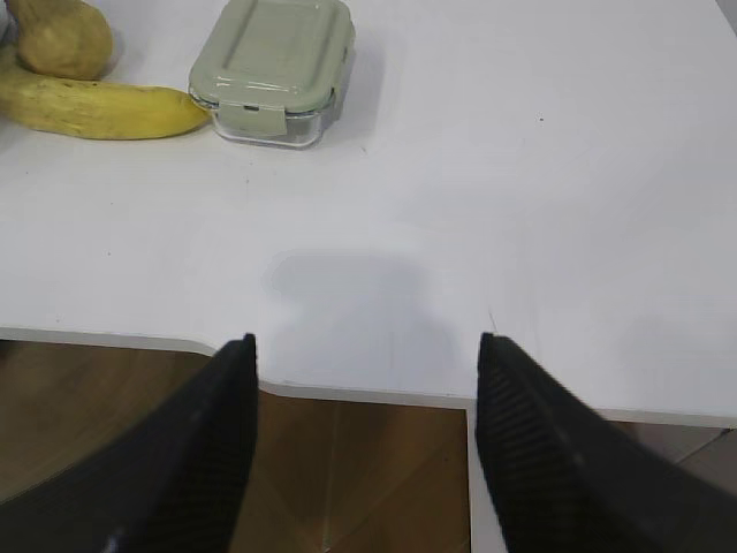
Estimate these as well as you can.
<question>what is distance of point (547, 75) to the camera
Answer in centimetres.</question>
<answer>Somewhere near 50.2 cm.</answer>
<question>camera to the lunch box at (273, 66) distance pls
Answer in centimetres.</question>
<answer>Its depth is about 39.6 cm.</answer>
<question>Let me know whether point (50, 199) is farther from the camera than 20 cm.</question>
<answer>Yep.</answer>
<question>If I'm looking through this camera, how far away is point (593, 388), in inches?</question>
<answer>Roughly 13.0 in.</answer>
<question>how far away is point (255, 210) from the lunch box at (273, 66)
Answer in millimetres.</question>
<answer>That's roughly 101 mm.</answer>
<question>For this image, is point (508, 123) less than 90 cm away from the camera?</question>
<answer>Yep.</answer>
